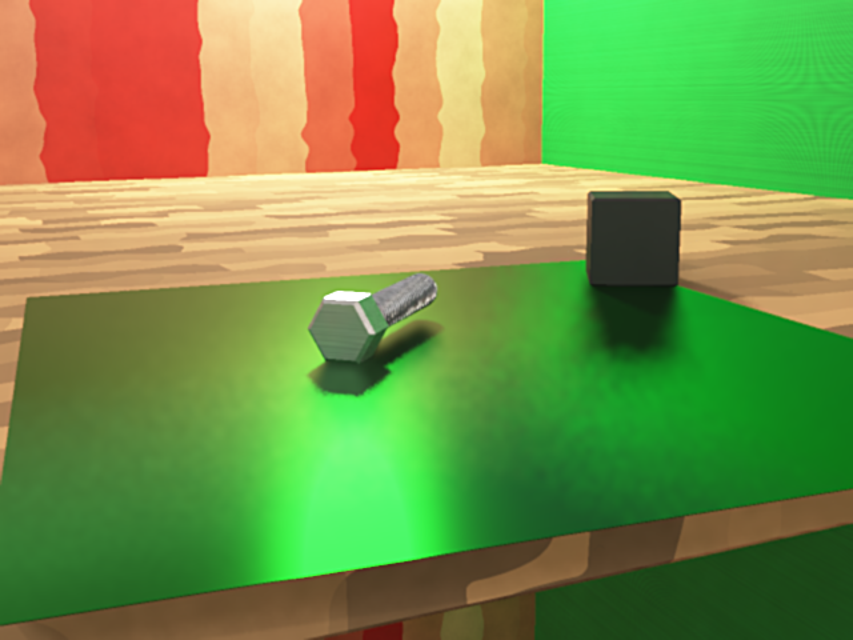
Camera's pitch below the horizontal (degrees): 12
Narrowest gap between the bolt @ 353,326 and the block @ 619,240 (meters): 0.110
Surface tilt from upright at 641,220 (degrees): 0
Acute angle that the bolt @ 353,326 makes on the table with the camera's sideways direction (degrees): 70
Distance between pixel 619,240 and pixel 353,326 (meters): 0.205
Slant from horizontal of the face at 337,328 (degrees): 90
